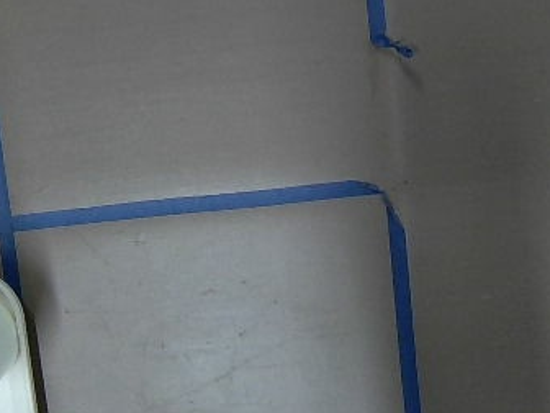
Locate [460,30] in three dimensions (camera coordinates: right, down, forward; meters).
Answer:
(0.109, -0.103, 0.440)

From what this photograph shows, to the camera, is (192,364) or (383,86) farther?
(192,364)

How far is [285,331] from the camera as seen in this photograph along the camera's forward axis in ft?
1.537

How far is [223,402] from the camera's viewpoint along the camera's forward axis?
1.564 feet

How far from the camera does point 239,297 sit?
0.469 meters

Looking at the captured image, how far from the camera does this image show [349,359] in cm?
46.7

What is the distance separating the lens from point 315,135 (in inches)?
17.88

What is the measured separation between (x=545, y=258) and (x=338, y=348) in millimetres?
137

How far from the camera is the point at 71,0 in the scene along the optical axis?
459 mm

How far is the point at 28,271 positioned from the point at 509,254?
0.296 m

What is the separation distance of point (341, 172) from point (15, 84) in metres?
0.204

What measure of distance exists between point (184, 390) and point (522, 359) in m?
0.210

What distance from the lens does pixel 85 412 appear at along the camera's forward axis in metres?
0.486

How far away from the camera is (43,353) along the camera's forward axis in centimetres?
48.5

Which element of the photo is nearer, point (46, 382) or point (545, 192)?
point (545, 192)

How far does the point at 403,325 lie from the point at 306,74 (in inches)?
6.41

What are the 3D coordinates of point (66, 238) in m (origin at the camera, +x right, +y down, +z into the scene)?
(-0.128, 0.020, 0.476)

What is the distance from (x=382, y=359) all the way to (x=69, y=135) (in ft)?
0.770

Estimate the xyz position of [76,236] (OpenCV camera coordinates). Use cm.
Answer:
(-12.2, 1.9, 47.5)

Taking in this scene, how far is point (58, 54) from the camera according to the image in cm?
46.3

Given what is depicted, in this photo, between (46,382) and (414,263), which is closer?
(414,263)
